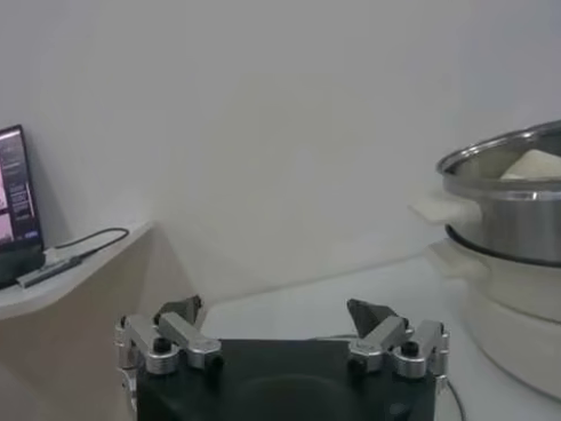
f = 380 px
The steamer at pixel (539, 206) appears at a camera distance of 30.3 centimeters.
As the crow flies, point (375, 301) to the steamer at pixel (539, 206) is 34.7 centimeters.
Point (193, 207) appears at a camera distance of 72.8 centimeters.
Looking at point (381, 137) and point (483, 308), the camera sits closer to point (483, 308).
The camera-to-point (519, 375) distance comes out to 37.9 centimeters.
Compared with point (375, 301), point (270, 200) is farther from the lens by 10.5 centimeters.
